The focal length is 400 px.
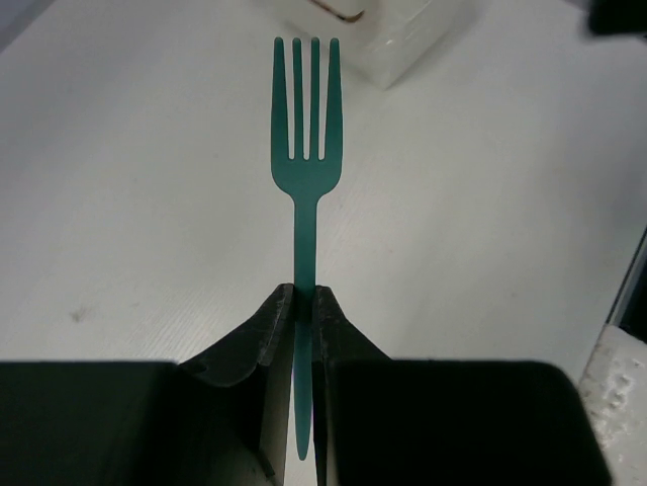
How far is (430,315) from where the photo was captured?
38.6cm

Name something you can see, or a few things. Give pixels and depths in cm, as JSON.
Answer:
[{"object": "teal fork", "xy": [306, 180], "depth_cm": 12.8}]

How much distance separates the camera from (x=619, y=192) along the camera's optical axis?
426 mm

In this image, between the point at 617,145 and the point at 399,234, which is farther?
the point at 617,145

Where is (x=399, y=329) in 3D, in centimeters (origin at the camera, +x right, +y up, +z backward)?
(7.7, -7.7, -38.1)

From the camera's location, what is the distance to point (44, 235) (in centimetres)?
38.3

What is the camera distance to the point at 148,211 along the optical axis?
0.395 metres

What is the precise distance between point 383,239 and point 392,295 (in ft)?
0.186

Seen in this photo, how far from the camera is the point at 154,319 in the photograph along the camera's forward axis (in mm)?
371

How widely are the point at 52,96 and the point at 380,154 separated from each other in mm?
357

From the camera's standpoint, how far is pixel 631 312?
1.290ft

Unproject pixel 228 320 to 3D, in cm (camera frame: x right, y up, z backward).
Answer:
(-8.6, -6.7, -37.5)

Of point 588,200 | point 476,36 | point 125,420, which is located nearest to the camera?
point 125,420

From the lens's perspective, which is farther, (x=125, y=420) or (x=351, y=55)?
(x=351, y=55)

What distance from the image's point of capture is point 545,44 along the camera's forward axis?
1.532ft

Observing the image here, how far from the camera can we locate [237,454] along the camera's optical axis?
0.207 ft

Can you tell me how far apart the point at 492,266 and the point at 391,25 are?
0.253 metres

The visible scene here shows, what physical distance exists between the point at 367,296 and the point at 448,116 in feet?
0.726
